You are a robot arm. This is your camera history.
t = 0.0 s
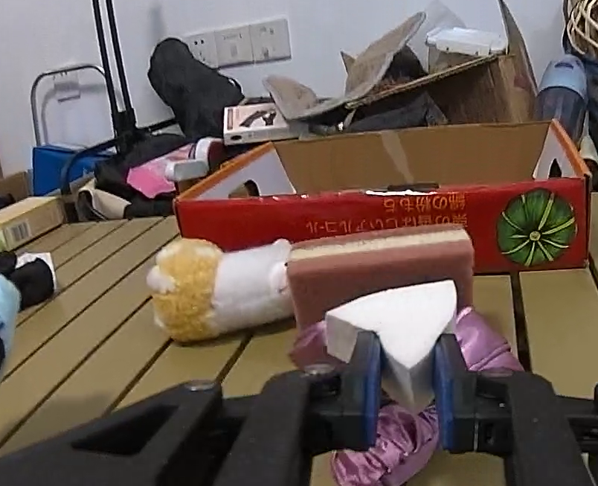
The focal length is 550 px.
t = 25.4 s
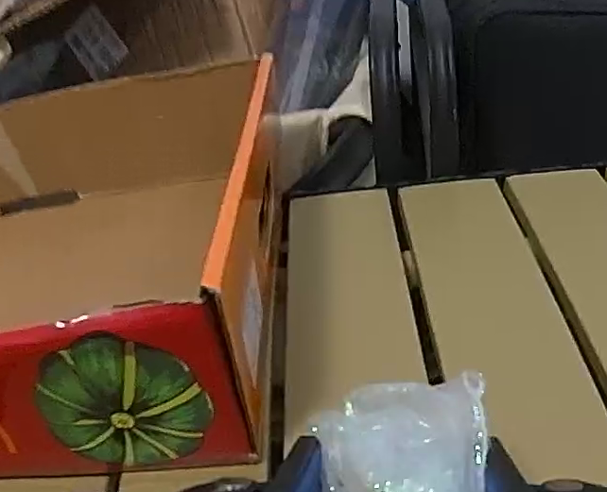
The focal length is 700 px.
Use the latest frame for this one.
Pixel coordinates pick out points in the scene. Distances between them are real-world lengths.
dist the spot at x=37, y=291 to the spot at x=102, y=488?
roughly 14.5 centimetres

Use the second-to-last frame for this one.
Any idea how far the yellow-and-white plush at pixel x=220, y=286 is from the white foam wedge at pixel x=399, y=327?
roughly 22.7 centimetres

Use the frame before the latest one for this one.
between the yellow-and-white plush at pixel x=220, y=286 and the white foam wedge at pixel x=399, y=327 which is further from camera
the yellow-and-white plush

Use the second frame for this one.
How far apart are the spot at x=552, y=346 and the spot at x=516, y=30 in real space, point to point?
roughly 35.4 centimetres

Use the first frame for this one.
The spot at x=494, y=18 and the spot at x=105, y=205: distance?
roughly 82.0 centimetres

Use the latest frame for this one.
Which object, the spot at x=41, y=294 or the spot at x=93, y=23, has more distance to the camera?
the spot at x=93, y=23

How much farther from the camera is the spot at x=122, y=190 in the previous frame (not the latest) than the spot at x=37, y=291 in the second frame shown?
51.7 centimetres

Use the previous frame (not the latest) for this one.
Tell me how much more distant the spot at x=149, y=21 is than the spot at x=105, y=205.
roughly 37.4 centimetres

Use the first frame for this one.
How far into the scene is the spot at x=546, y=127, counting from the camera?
roughly 54.2 centimetres

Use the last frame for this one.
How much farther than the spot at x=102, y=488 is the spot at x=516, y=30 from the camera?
roughly 29.7 centimetres

